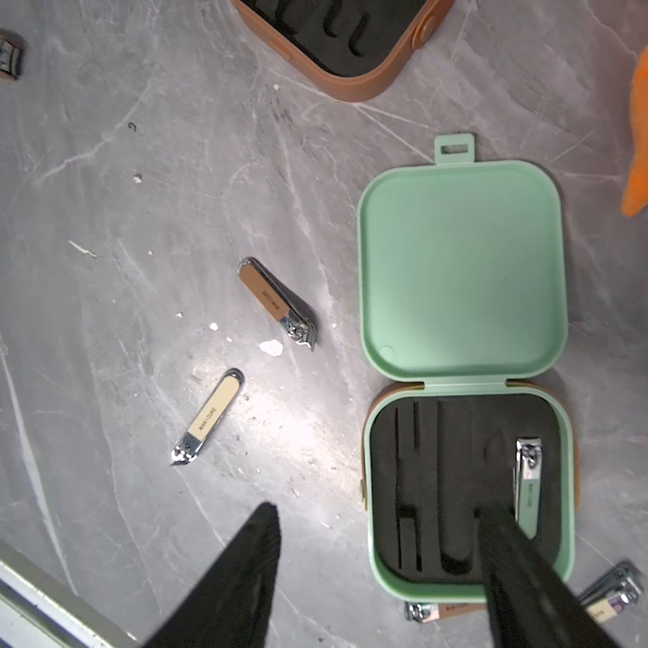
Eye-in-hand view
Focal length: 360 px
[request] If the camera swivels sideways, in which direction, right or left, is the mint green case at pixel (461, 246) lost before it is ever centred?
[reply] left
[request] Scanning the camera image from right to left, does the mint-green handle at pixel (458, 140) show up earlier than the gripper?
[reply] yes
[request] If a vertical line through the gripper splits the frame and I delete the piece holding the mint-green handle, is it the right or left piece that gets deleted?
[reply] right
